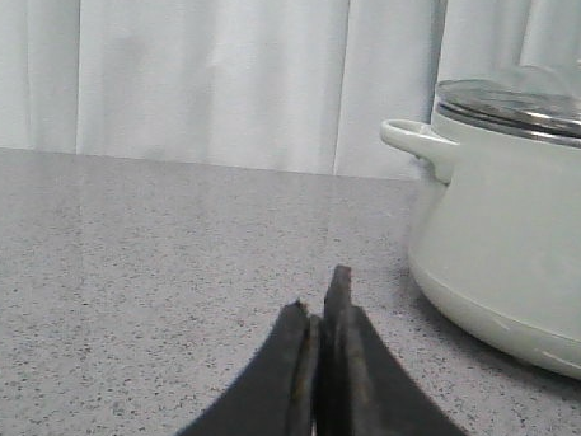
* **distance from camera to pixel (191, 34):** 29.1 in
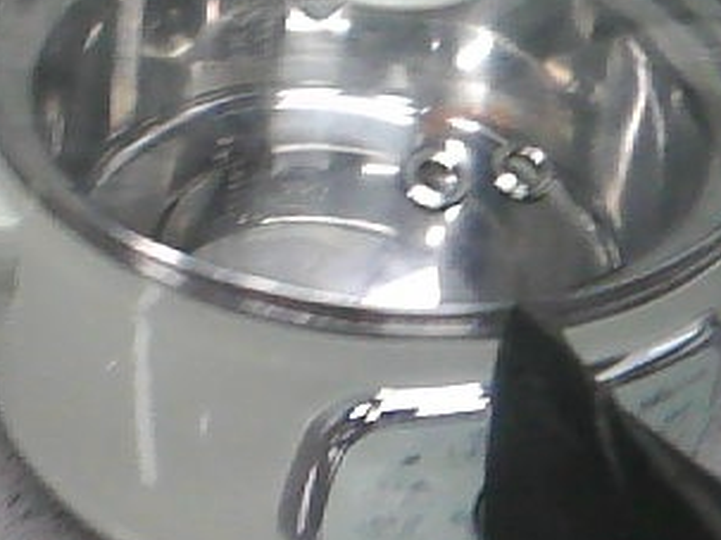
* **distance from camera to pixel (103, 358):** 11.6 in
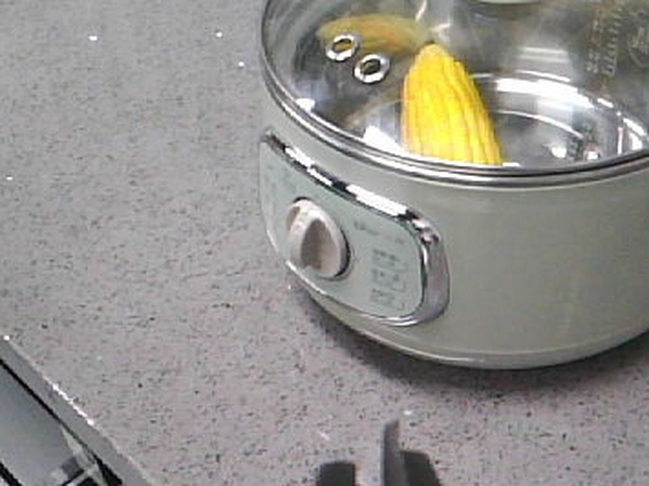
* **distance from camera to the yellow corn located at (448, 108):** 18.4 in
